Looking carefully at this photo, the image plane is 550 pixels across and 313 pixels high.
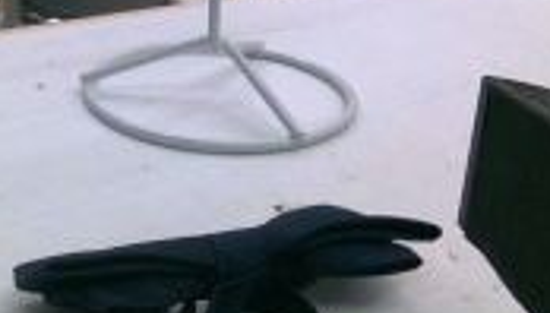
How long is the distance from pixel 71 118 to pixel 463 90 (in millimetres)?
212

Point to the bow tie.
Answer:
(226, 276)

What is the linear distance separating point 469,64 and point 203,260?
294mm

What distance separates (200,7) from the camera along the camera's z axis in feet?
1.659

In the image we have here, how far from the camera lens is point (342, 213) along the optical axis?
0.223 m

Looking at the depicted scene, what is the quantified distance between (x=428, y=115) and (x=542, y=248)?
270 millimetres

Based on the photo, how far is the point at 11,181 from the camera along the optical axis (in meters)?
0.256

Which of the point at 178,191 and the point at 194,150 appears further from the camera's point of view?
the point at 194,150

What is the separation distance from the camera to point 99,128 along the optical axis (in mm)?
307

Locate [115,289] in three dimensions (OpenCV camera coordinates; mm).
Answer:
(-41, 34, 175)

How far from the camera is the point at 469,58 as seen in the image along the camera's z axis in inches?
17.58

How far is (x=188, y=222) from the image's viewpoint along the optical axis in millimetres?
248

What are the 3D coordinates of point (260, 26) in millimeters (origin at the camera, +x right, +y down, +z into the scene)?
(-10, -88, 470)

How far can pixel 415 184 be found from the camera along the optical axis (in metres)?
0.293

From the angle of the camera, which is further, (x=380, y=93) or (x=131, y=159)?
(x=380, y=93)

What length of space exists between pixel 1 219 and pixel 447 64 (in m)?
0.292

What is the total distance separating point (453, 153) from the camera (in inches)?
12.80
